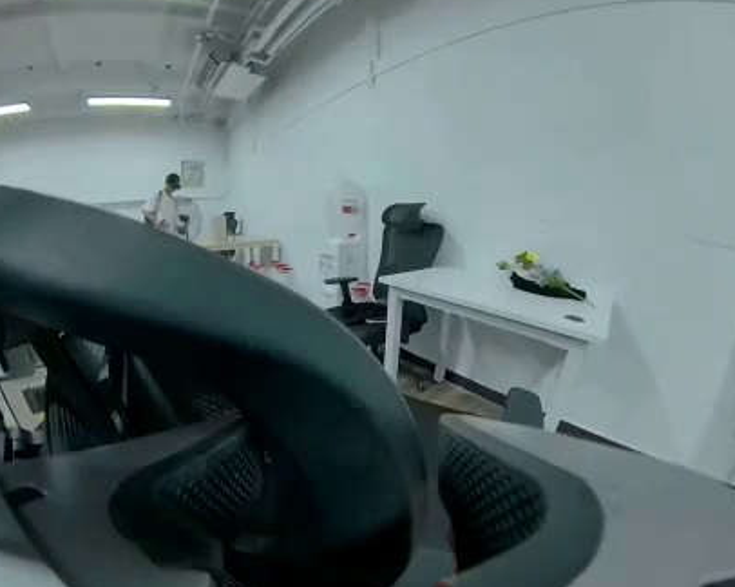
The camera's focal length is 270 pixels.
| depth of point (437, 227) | 167.5 centimeters |
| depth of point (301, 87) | 270.9 centimeters |
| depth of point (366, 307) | 196.8 centimeters |
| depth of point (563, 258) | 127.1 centimeters |
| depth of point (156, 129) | 396.7 centimeters |
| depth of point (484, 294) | 115.6 centimeters |
